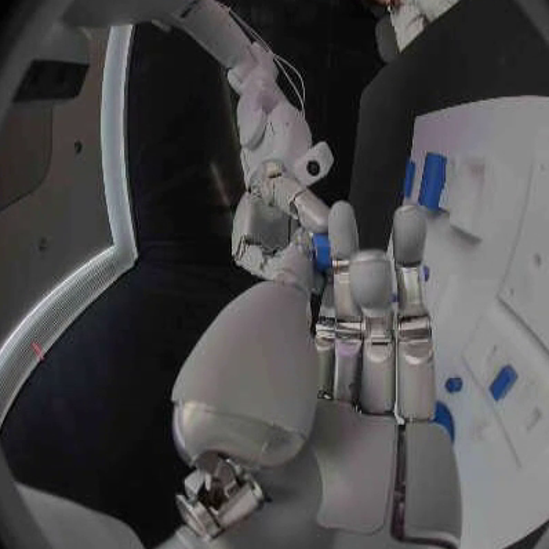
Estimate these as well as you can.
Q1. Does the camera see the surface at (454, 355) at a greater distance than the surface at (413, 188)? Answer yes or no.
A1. no

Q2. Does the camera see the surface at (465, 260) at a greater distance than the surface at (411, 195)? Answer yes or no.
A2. no

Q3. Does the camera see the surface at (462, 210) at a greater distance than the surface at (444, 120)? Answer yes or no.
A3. no

